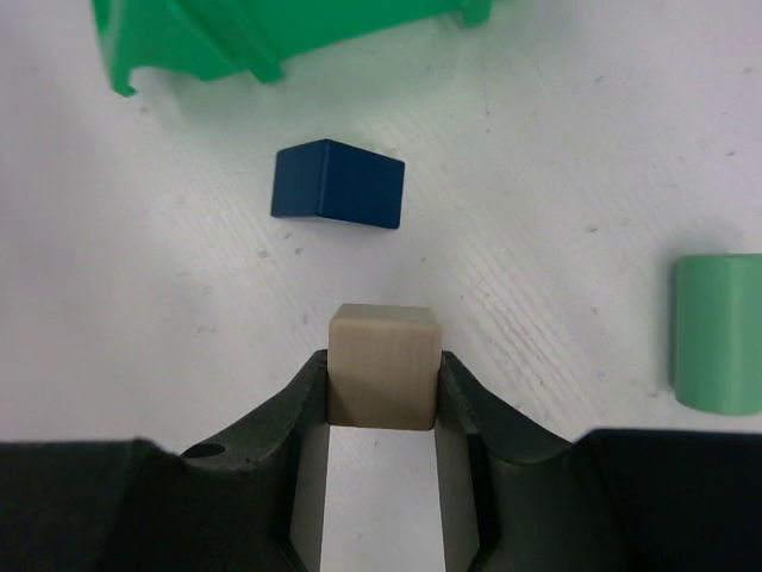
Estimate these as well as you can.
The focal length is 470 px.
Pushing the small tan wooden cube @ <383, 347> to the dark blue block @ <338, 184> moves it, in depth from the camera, farther
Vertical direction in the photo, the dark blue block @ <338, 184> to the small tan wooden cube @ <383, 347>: down.
